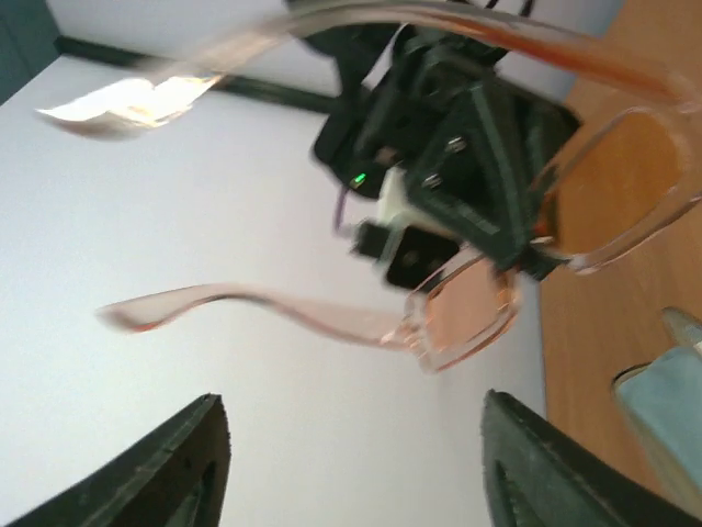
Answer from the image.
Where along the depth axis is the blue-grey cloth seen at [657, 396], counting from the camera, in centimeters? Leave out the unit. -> 31.1
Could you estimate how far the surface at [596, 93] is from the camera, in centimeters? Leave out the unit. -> 59.3
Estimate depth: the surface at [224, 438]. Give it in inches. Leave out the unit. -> 3.9
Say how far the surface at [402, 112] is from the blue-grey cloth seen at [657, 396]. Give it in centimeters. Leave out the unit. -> 28.4
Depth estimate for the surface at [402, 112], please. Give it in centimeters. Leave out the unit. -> 20.4
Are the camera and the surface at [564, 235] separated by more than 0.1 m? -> Yes.
